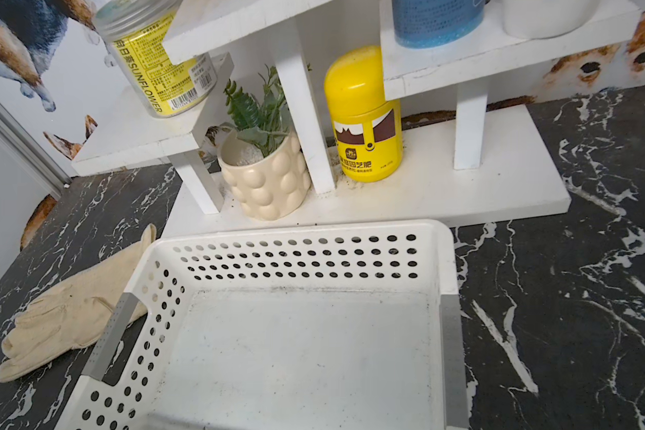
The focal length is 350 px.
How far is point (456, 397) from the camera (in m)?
0.194
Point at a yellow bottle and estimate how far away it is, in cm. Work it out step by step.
Position in the image: (366, 119)
Edge pixels: (332, 122), (399, 107)
Apparent size = √((399 − 332)² + (122 − 107)²) = 69 px
Physical size ≈ 6.8 cm
Depth = focal length × physical size ÷ apparent size = 350 × 6.8 ÷ 69 = 34.5 cm
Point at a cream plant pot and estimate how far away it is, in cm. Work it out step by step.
Position in the image: (271, 183)
Edge pixels: (227, 183), (304, 160)
Apparent size = √((304 − 227)² + (183 − 160)²) = 80 px
Physical size ≈ 9.2 cm
Depth = focal length × physical size ÷ apparent size = 350 × 9.2 ÷ 80 = 40.2 cm
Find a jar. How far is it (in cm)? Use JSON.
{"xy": [134, 19], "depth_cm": 29.3}
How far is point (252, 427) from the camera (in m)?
0.307
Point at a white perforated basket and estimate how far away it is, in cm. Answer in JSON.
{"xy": [271, 412], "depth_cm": 31.0}
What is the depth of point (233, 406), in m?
0.325
